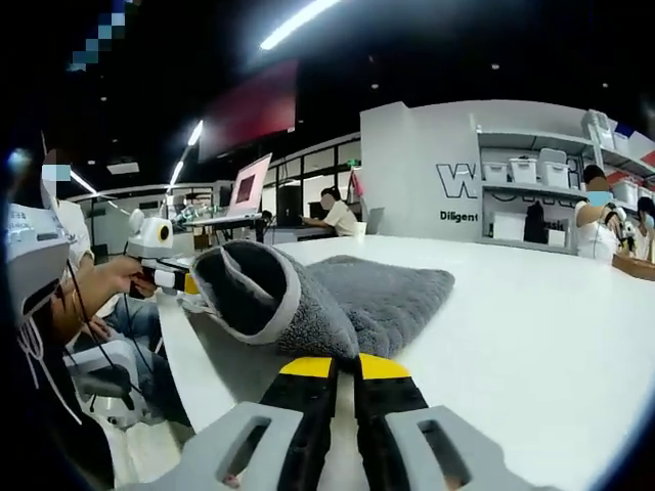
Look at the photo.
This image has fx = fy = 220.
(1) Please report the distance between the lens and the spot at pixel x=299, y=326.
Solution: 10.5 centimeters
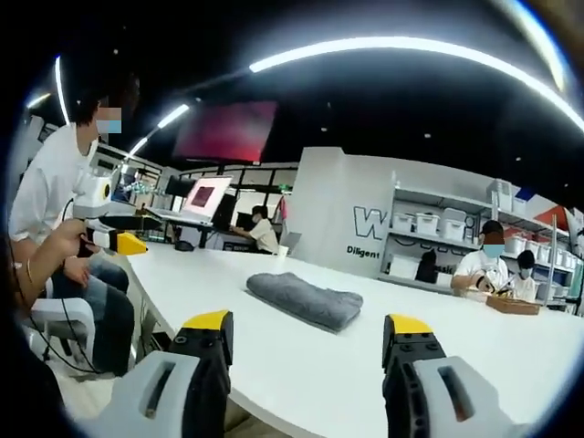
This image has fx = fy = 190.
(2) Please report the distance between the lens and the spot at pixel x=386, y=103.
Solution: 189.1 centimeters
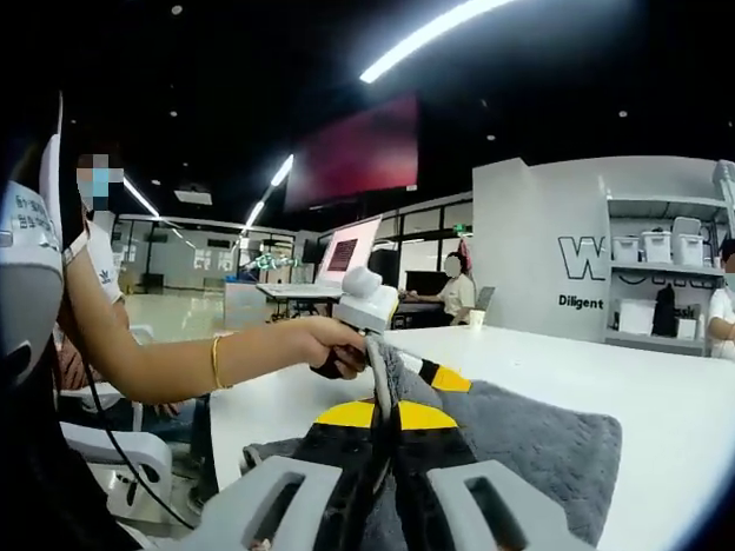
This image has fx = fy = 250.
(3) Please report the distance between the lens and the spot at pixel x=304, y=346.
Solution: 27.1 centimeters
